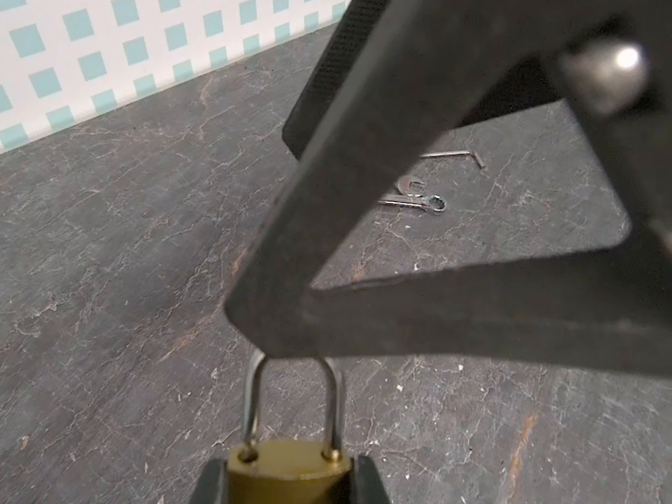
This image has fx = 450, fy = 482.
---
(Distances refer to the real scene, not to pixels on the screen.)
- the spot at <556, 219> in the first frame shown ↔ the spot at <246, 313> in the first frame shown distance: 0.471 meters.
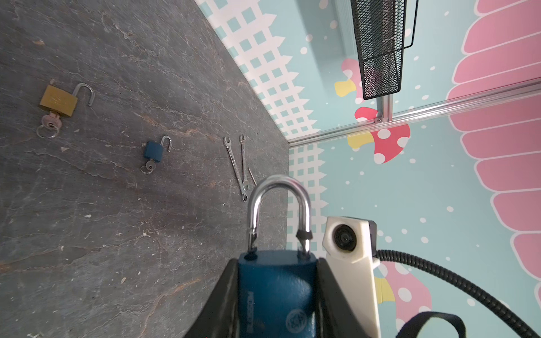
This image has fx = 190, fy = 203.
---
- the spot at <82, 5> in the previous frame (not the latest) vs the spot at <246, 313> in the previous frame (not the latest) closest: The spot at <246, 313> in the previous frame (not the latest).
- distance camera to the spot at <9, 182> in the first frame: 0.457 meters.
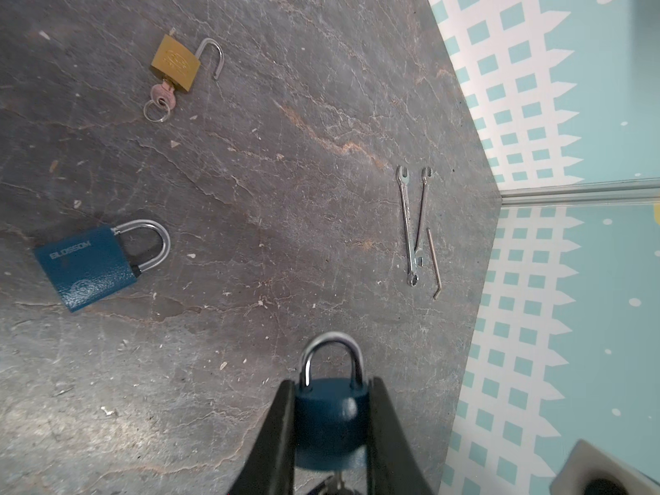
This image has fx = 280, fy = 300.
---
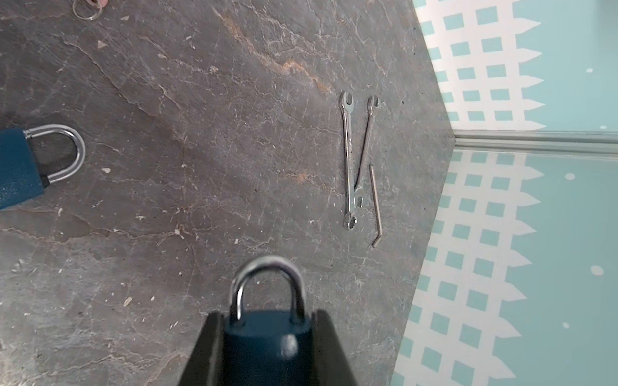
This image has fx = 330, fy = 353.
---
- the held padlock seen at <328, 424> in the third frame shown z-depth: 0.073 meters.
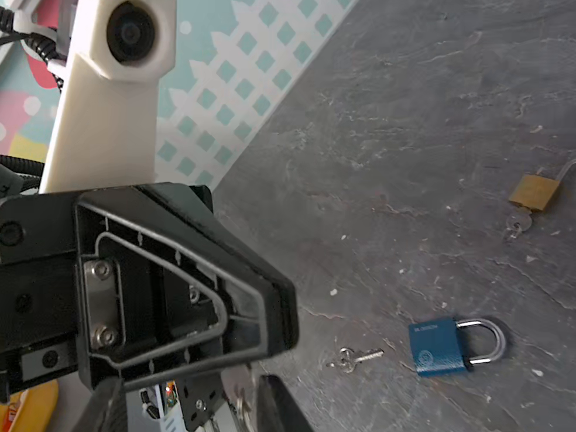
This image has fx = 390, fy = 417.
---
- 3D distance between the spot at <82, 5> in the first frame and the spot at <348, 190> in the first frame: 0.594 meters.
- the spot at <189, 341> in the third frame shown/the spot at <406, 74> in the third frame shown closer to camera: The spot at <189, 341> in the third frame shown.
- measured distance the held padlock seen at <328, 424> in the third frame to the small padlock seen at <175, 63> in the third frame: 0.221 meters.
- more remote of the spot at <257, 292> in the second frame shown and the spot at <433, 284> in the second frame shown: The spot at <433, 284> in the second frame shown.
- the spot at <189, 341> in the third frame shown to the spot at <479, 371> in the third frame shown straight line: 0.635 meters.
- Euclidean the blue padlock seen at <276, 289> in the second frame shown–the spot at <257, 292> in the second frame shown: 0.008 meters.
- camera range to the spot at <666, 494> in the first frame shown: 0.337 meters.
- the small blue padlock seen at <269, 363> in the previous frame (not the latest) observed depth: 0.082 meters.
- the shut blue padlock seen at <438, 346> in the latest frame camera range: 0.342 meters.
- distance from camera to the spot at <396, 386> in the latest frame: 0.363 meters.
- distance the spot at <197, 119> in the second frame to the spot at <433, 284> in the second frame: 0.741 meters.
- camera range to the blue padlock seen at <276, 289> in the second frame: 0.080 meters.
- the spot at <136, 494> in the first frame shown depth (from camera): 0.298 meters.
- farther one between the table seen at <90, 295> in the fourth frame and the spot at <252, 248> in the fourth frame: The spot at <252, 248> in the fourth frame.
